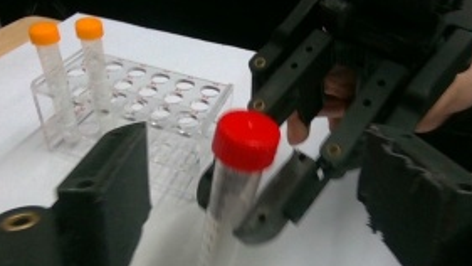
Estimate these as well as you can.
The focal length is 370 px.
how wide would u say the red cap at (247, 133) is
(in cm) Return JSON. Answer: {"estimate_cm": 2.0}
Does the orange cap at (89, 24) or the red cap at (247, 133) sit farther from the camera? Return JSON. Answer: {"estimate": "orange cap"}
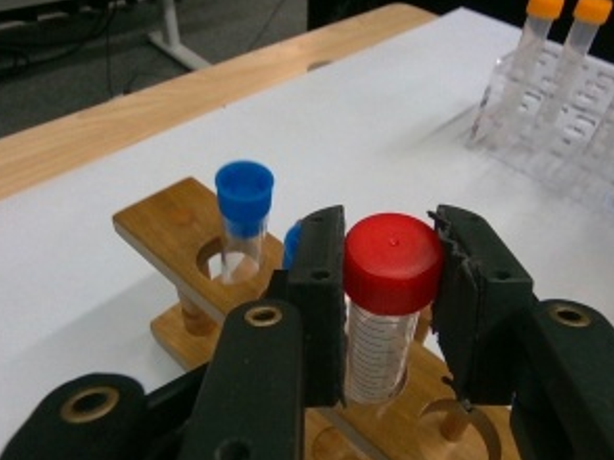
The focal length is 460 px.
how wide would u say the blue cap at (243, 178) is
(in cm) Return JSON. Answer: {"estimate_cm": 1.4}
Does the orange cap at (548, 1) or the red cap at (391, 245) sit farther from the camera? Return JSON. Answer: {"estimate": "orange cap"}
